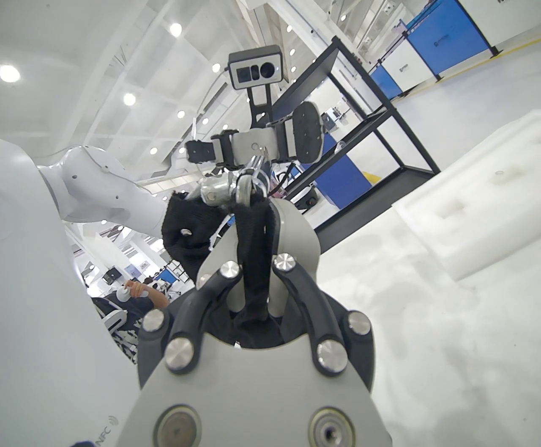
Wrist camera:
farthest of pixel column 311, row 402 and pixel column 433, row 325 ... pixel column 433, row 325
farthest of pixel column 162, row 150 and pixel column 111, row 60 ... pixel column 162, row 150
farthest of pixel column 214, row 67 and pixel column 472, row 57 ... pixel column 214, row 67
pixel column 396, row 252 camera depth ... 1.3 feet
point-to-point distance pixel column 396, row 252–pixel column 162, row 150 ... 22.7 feet
